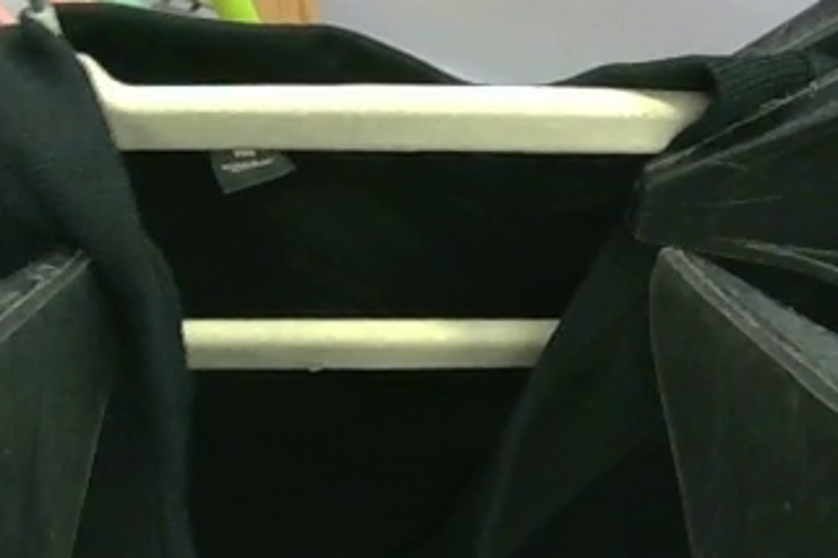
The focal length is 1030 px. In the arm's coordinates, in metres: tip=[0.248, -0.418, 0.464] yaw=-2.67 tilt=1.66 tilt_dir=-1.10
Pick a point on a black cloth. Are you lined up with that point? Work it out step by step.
Black cloth: at (366, 533)
Going straight down, the gripper lands at: (408, 513)
Offset right in the picture ≈ -0.009 m
Offset up in the picture ≈ -0.002 m
Picture right, in the arm's axes = (cos(yaw), sin(yaw)) = (cos(-2.67), sin(-2.67)) = (-0.891, -0.454)
Picture up, in the arm's axes = (-sin(yaw), cos(yaw)) = (0.454, -0.891)
Move = offset right × picture right + offset up × picture up = -0.009 × (-0.891, -0.454) + (-0.002) × (0.454, -0.891) = (0.007, 0.006) m
New position = tip + move = (0.248, -0.418) + (0.007, 0.006) = (0.255, -0.412) m
Length of the move = √(0.007² + 0.006²) = 0.009 m
Lined up (within 0.02 m)? 0.009 < 0.02, so yes
